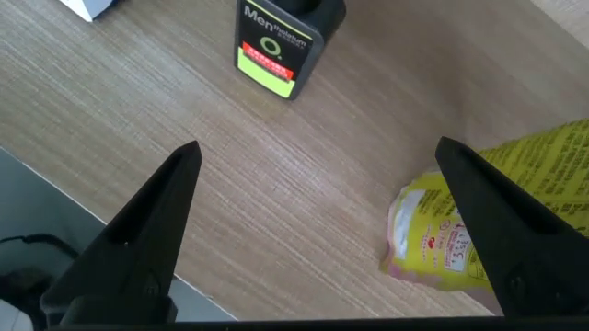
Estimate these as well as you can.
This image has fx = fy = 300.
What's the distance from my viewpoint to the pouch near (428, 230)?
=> 8.6 in
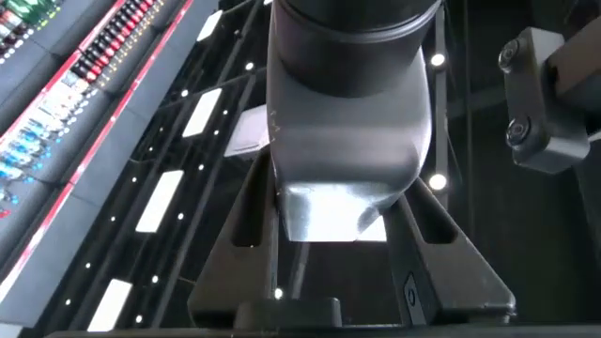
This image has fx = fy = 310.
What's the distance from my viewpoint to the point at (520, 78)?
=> 7.7 in
